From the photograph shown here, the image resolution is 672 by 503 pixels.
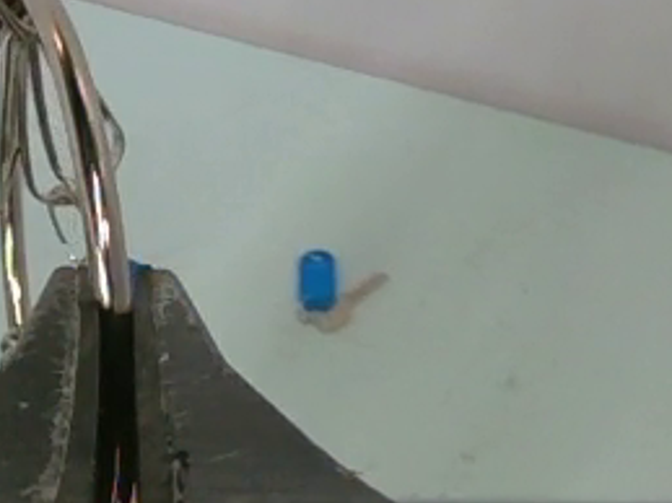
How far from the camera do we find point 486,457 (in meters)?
0.58

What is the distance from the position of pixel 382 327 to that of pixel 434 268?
52 mm

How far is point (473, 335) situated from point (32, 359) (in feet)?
1.76

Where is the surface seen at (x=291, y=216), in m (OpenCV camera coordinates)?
(-0.030, -0.023, 0.712)

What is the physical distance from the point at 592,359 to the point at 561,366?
16mm

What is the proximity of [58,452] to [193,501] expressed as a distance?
15 millimetres

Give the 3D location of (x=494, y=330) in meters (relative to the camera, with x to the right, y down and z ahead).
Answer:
(0.081, 0.041, 0.634)

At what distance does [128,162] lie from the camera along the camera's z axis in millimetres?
765

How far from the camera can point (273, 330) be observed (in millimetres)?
649

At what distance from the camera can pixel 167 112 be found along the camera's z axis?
799 mm

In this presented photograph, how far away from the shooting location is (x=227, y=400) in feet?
0.32

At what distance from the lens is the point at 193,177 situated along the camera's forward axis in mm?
745

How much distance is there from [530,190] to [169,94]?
27.1cm

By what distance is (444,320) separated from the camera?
25.31 inches

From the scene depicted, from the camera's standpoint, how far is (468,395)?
607 millimetres

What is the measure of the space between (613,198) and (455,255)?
0.325 ft

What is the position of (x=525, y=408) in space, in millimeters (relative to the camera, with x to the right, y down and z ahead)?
(91, 78, 597)

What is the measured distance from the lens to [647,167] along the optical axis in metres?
0.70
